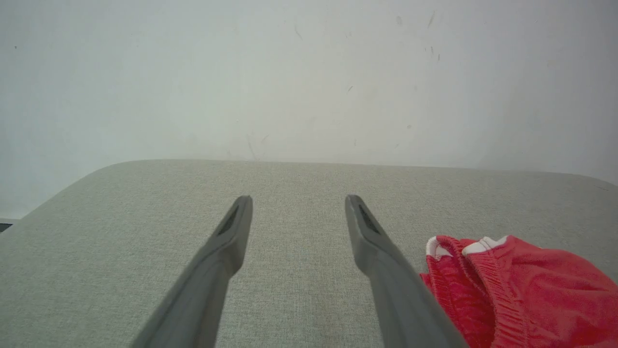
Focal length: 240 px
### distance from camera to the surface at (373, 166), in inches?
That's 17.7 in.

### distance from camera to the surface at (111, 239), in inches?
That's 10.2 in.

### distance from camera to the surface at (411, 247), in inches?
That's 9.9 in.

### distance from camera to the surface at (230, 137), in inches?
That's 23.5 in.

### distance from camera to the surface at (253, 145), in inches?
That's 23.8 in.

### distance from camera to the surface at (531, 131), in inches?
That's 22.4 in.

